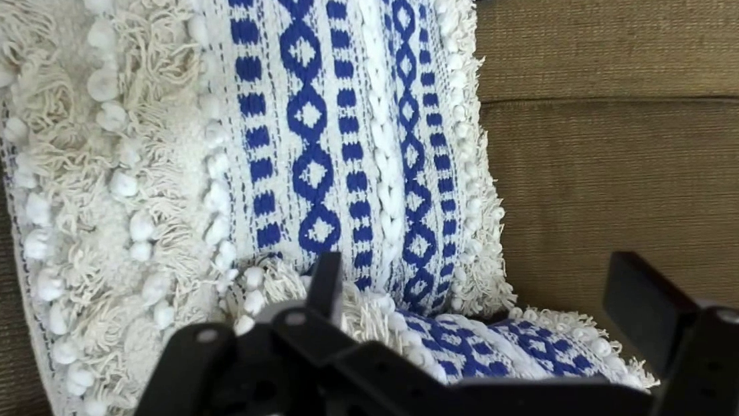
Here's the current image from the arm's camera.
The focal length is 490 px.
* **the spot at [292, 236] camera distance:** 34 cm
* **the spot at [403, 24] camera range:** 44 cm
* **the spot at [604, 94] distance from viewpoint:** 56 cm
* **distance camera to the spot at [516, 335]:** 46 cm
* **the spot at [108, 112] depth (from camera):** 25 cm
